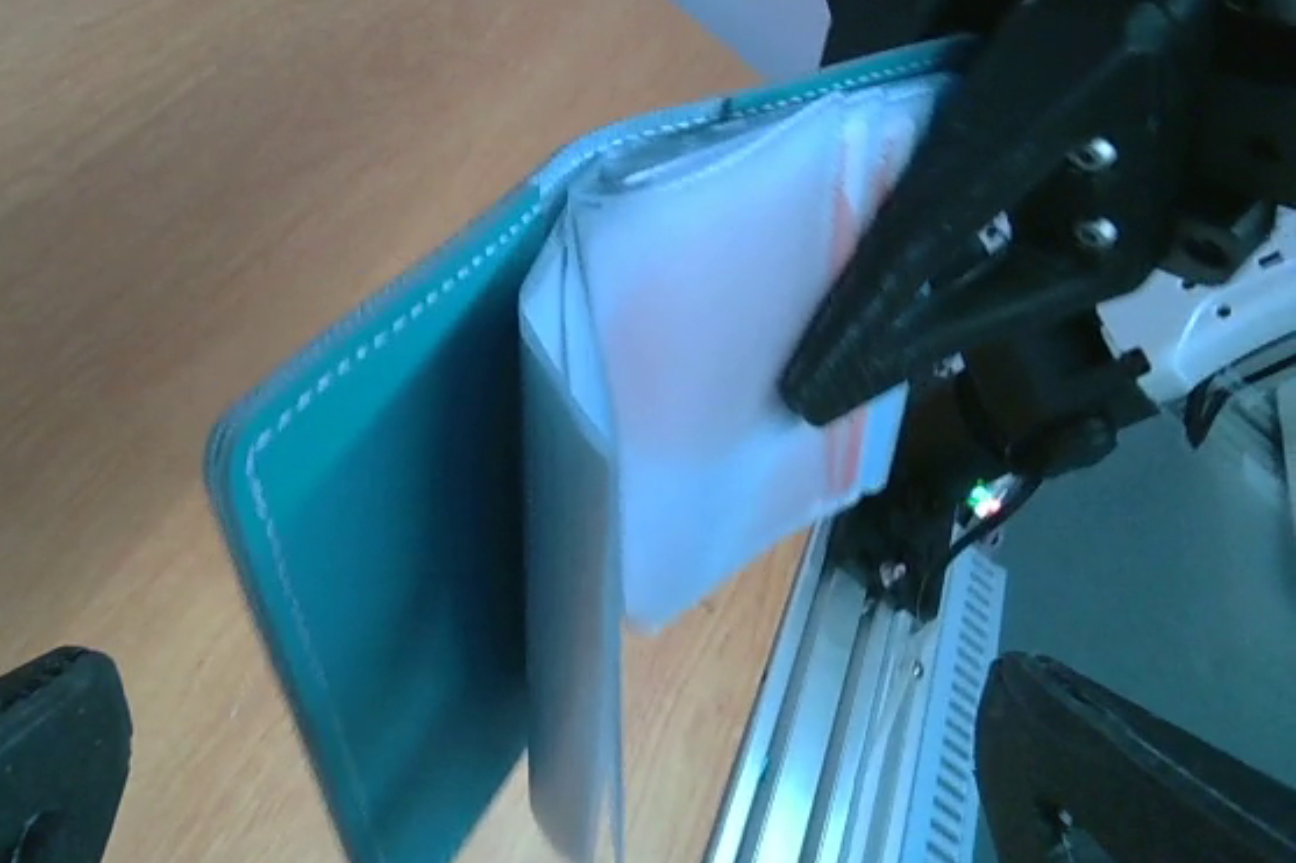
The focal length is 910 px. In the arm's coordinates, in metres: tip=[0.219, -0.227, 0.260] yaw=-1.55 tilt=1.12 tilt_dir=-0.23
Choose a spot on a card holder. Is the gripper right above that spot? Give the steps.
Card holder: at (361, 473)
Going straight down, the gripper lands at: (419, 770)
Offset right in the picture ≈ -0.024 m
Offset up in the picture ≈ 0.022 m
Picture right, in the arm's axes = (cos(yaw), sin(yaw)) = (cos(-1.55), sin(-1.55)) = (0.021, -1.000)
Picture up, in the arm's axes = (-sin(yaw), cos(yaw)) = (1.000, 0.021)
Move = offset right · picture right + offset up · picture up = -0.024 · (0.021, -1.000) + 0.022 · (1.000, 0.021) = (0.021, 0.024) m
New position = tip + move = (0.219, -0.227) + (0.021, 0.024) = (0.240, -0.203) m
Length of the move = √(0.021² + 0.024²) = 0.032 m
Lined up (within 0.02 m)? 0.032 ≥ 0.02, so no
